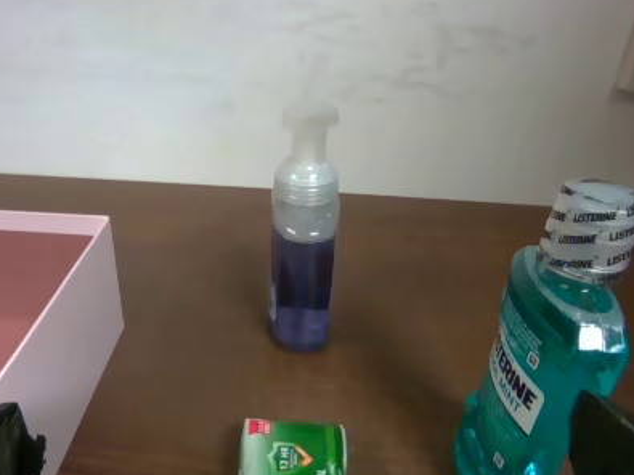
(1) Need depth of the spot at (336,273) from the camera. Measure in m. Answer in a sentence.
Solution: Measured from the camera, the spot at (336,273) is 0.472 m away.
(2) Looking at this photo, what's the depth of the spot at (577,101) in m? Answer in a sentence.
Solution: The spot at (577,101) has a depth from the camera of 0.598 m.
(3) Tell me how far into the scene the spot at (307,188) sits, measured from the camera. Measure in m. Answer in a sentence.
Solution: The spot at (307,188) sits 0.330 m from the camera.
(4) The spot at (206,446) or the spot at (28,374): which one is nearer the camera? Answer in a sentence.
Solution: Of the spot at (206,446) and the spot at (28,374), the shallower in depth is the spot at (28,374).
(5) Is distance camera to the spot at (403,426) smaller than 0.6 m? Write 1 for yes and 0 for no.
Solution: 1
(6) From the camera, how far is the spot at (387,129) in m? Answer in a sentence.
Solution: The range from the camera to the spot at (387,129) is 0.605 m.
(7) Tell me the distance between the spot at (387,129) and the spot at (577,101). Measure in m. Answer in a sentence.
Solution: The distance separating the spot at (387,129) and the spot at (577,101) is roughly 0.209 m.
